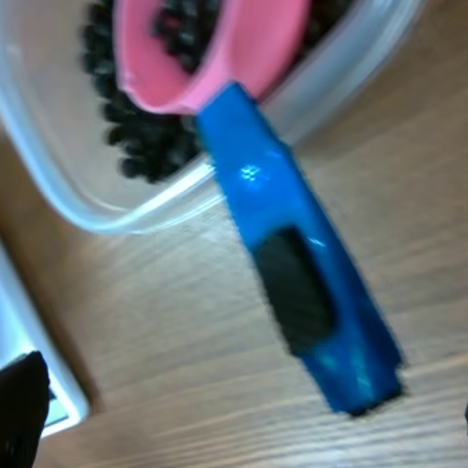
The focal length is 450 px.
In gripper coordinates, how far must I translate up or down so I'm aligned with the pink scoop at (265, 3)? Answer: up 2.9 inches
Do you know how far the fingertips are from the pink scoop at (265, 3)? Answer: 3.8 inches
